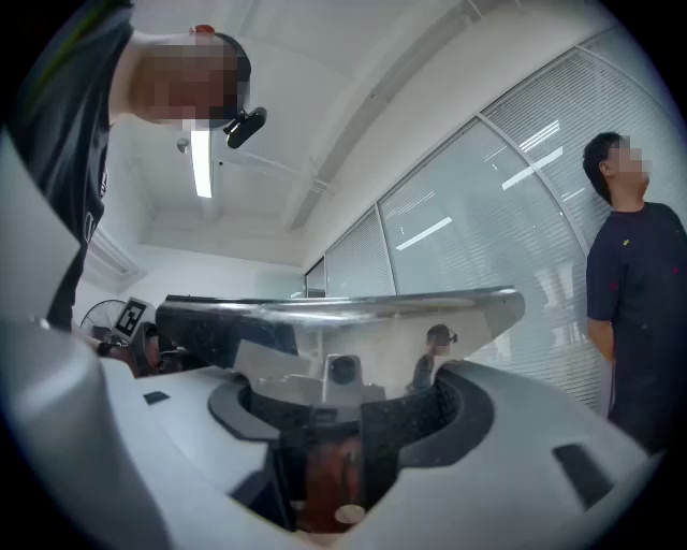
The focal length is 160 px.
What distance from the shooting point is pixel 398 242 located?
48.77 inches

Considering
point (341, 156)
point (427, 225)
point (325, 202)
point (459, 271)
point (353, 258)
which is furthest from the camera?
point (325, 202)

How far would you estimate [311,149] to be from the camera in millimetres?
2001

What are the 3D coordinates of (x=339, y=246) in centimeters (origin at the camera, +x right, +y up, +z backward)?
(-5.9, 32.6, -206.8)

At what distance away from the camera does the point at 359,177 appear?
1.86m

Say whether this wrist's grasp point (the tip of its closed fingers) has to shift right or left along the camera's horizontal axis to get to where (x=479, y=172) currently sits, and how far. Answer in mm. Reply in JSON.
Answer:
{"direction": "right", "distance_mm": 808}

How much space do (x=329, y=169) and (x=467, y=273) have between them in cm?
251.7

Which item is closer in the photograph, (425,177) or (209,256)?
(425,177)

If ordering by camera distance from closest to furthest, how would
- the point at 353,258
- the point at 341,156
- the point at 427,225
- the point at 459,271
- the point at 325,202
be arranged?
the point at 459,271
the point at 427,225
the point at 353,258
the point at 341,156
the point at 325,202

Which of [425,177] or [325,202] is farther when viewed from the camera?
[325,202]

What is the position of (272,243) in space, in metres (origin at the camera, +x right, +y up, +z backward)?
(-1.501, 0.593, -3.184)

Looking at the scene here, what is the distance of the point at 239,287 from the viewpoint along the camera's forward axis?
101.08 inches

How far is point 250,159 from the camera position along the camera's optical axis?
1723 millimetres

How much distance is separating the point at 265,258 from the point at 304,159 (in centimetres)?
193.4

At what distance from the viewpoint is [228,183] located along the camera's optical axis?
7.158 ft

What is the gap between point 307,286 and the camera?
10.036 feet

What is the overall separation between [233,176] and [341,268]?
232.6 centimetres

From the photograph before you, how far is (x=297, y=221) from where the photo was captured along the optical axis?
3.45 meters

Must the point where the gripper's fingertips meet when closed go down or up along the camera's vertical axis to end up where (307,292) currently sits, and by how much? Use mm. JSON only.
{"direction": "down", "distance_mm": 347}

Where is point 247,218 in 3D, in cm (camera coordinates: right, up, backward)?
(-203.6, 111.9, -303.0)

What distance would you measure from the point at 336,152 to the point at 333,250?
1505mm

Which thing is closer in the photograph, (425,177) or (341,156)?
(425,177)

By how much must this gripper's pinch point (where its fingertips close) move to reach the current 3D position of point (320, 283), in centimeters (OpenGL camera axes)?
(-37.9, -12.9, -249.1)

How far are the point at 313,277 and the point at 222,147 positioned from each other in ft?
7.89

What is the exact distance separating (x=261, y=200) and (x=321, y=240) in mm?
1464

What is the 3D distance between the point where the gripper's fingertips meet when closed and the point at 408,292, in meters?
1.09

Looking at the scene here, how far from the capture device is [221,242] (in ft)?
8.65
